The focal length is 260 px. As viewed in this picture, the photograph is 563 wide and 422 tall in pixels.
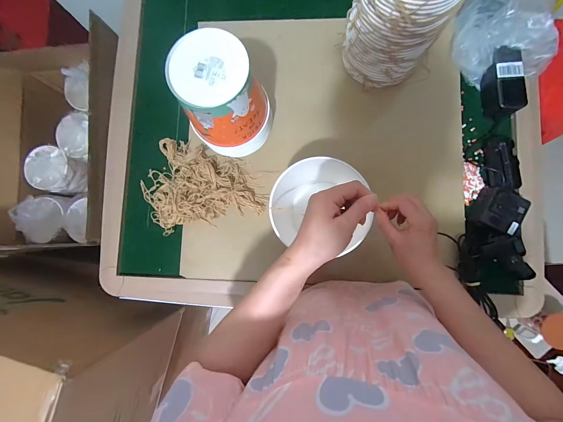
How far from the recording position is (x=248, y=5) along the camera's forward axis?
2.106 ft

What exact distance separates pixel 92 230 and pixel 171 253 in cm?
27.0

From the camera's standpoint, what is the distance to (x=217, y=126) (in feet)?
1.448

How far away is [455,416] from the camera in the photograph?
0.204 m

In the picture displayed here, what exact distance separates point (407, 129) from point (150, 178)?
23.11 inches

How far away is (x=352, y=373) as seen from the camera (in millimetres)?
247

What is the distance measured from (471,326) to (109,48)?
1.034 m

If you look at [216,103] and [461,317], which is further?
[216,103]

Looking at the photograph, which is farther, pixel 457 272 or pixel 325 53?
pixel 325 53

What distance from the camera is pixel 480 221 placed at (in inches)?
20.18

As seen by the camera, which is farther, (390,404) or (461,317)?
(461,317)

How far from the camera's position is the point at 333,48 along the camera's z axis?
58.9 cm

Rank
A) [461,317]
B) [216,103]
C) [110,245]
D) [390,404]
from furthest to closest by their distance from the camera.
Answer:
[110,245], [216,103], [461,317], [390,404]

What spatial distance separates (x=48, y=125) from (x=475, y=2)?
4.649 feet

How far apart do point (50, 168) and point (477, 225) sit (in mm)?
1306

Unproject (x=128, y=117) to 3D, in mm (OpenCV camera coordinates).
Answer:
(-352, -215, 595)

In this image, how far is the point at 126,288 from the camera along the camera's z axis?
576 mm

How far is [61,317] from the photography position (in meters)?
0.654

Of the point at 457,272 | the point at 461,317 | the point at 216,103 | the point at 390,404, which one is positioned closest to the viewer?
the point at 390,404

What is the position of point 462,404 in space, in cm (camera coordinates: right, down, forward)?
(14.9, 15.9, 21.2)

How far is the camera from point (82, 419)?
49.5cm

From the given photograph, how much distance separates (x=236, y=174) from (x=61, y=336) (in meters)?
0.617

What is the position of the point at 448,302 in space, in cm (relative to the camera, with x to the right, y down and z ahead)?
(21.4, 11.7, 33.0)
